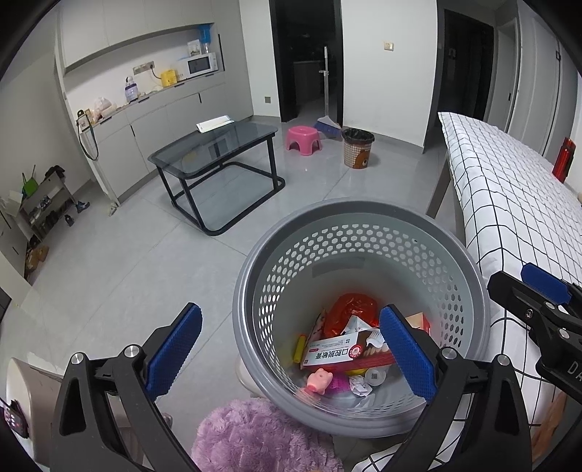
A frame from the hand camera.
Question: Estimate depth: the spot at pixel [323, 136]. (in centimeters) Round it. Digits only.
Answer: 211

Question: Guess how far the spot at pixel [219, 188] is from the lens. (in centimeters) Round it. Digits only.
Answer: 161

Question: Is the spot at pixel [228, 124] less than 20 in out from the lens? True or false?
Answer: False

